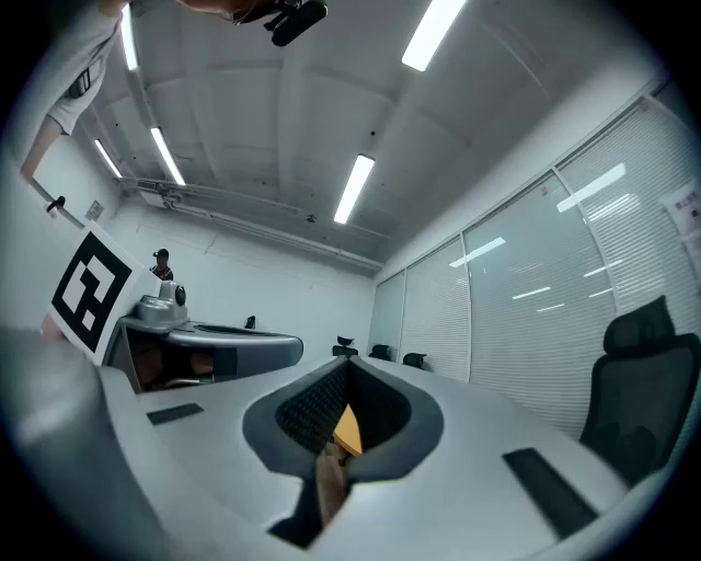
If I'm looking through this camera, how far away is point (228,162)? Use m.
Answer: ~2.42 meters
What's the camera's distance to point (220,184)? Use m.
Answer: ~2.94 meters
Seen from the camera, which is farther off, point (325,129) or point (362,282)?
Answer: point (362,282)
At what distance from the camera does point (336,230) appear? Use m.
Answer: ~3.58 meters
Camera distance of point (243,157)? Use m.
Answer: ~2.34 meters
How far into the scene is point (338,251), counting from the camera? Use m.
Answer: ~3.09 meters
